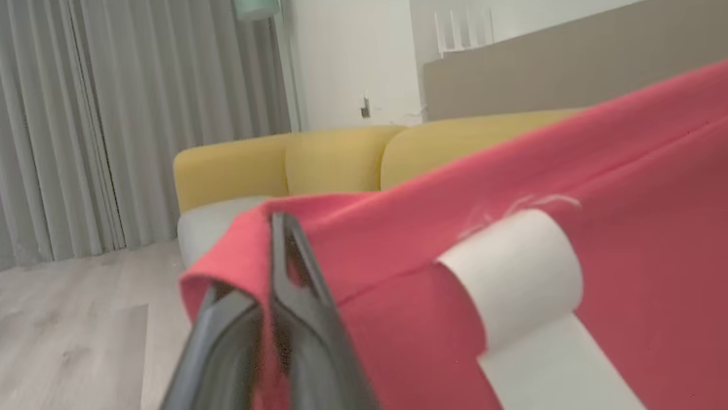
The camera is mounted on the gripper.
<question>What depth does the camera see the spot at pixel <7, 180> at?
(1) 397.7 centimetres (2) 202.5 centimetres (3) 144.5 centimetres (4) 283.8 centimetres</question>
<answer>4</answer>
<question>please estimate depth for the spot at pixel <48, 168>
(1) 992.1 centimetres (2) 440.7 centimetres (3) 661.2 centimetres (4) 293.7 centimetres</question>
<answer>4</answer>
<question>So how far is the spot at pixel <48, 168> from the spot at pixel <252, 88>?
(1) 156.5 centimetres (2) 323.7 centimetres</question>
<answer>1</answer>
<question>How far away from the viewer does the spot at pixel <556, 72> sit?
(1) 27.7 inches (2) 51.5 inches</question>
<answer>2</answer>
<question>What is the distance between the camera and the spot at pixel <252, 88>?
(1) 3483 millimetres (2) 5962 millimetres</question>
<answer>1</answer>
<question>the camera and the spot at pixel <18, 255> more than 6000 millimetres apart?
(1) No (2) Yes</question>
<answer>1</answer>
